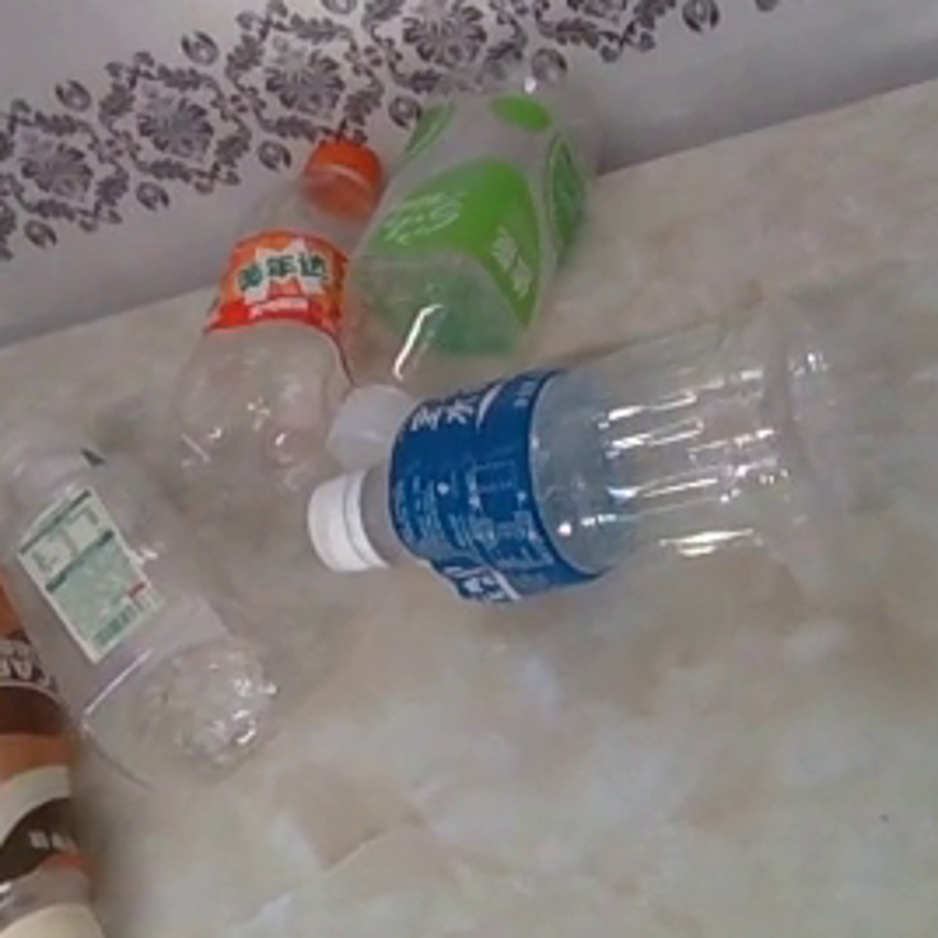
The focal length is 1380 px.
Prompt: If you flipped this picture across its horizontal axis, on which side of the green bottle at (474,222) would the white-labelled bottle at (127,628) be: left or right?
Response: Left

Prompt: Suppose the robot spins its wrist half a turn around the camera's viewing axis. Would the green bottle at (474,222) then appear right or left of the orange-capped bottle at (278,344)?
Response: Left

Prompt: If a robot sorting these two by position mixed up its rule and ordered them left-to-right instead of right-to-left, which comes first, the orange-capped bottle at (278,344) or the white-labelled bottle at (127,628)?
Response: The white-labelled bottle

